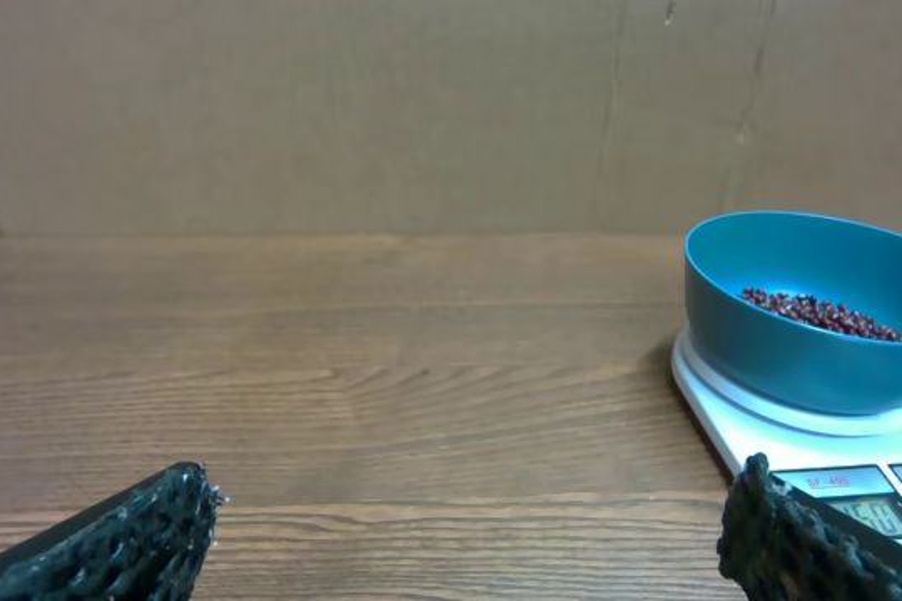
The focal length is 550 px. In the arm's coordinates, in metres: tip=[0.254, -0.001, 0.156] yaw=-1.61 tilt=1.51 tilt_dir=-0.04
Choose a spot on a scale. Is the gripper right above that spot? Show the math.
Scale: at (901, 466)
Going straight down, the gripper lands: below the picture
Offset right in the picture ≈ 0.235 m
Offset up in the picture ≈ 0.144 m
Picture right, in the arm's axes = (cos(yaw), sin(yaw)) = (cos(-1.61), sin(-1.61)) = (-0.039, -0.999)
Picture up, in the arm's axes = (-sin(yaw), cos(yaw)) = (0.999, -0.039)
Move = offset right * picture right + offset up * picture up = 0.235 * (-0.039, -0.999) + 0.144 * (0.999, -0.039) = (0.135, -0.240) m
Target = tip + move = (0.254, -0.001) + (0.135, -0.240) = (0.389, -0.241) m
Distance to move = sqrt(0.135^2 + (-0.240)^2) = 0.275 m
Lined up (within 0.02 m)? 0.275 >= 0.02, so no
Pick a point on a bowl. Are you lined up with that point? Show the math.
Bowl: at (797, 252)
Going straight down, the gripper lands: below the picture
Offset right in the picture ≈ 0.236 m
Offset up in the picture ≈ 0.295 m
Picture right, in the arm's axes = (cos(yaw), sin(yaw)) = (cos(-1.61), sin(-1.61)) = (-0.039, -0.999)
Picture up, in the arm's axes = (-sin(yaw), cos(yaw)) = (0.999, -0.039)
Move = offset right * picture right + offset up * picture up = 0.236 * (-0.039, -0.999) + 0.295 * (0.999, -0.039) = (0.286, -0.247) m
Target = tip + move = (0.254, -0.001) + (0.286, -0.247) = (0.540, -0.248) m
Distance to move = sqrt(0.286^2 + (-0.247)^2) = 0.378 m
Lined up (within 0.02 m)? 0.378 >= 0.02, so no
